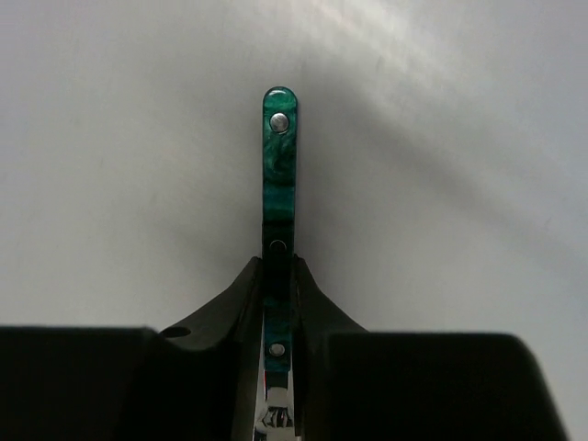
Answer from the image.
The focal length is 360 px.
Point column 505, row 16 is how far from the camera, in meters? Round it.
about 0.12 m
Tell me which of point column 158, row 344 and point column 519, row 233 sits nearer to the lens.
point column 158, row 344
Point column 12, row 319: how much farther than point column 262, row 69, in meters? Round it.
about 0.05 m
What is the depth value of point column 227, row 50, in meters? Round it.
about 0.13 m
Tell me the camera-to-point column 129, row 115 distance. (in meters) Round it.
about 0.14 m
